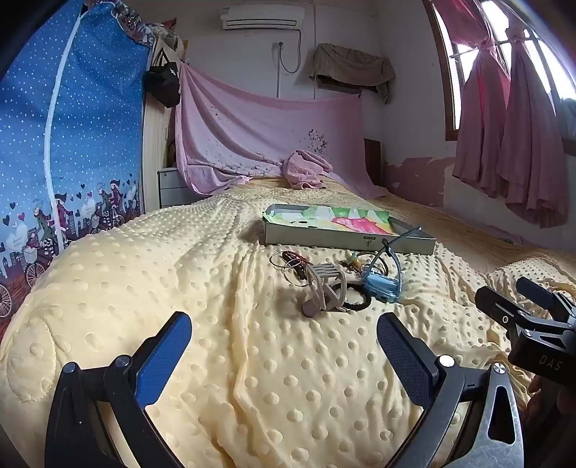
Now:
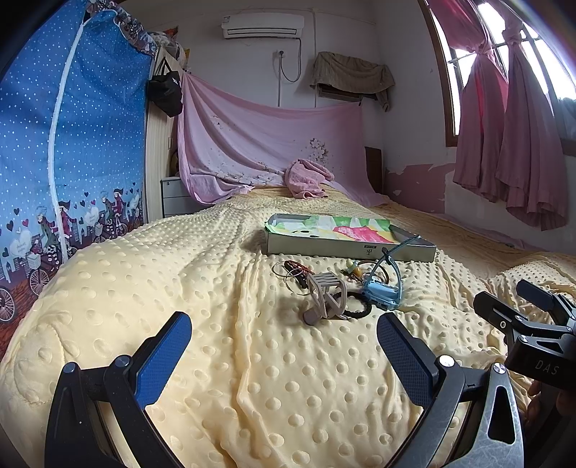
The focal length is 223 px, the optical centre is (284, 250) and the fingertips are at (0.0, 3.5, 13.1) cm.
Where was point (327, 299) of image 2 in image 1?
[326, 290]
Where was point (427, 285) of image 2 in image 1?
[426, 278]
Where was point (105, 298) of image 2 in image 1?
[97, 290]
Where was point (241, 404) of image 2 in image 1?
[238, 399]
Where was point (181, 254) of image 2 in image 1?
[177, 244]
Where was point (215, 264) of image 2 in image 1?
[211, 254]
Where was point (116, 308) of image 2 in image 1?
[109, 301]
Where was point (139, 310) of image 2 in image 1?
[133, 302]
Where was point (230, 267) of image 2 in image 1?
[227, 257]
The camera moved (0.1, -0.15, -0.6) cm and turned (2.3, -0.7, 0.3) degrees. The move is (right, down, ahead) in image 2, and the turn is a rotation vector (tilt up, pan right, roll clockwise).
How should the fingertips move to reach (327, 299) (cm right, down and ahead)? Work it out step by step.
Match in image 1: (326, 290)
Lens distortion: small
With the camera's turn undone = (326, 290) rotated by (-2.3, 0.7, -0.3) degrees = (329, 299)
Parallax in x = 329 − 327 = 2 px, too small to triangulate
Depth by eye ≈ 23.1 cm
Right of the camera ≈ 4.6 cm
Down from the camera ≈ 5.2 cm
Offset = (right, down, depth) − fingertips = (4.6, 5.2, 23.1) − (0.0, 3.5, 13.1) = (4.6, 1.7, 10.0) cm
Between the fingers? no
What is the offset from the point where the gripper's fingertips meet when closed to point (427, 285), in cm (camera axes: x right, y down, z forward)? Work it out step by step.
Match in image 1: (426, 278)
Lens distortion: too large to triangulate
Depth by eye ≈ 27.8 cm
Right of the camera ≈ 21.1 cm
Down from the camera ≈ 5.1 cm
Offset = (right, down, depth) − fingertips = (21.1, 5.1, 27.8) − (0.0, 3.5, 13.1) = (21.1, 1.6, 14.7) cm
Between the fingers? no
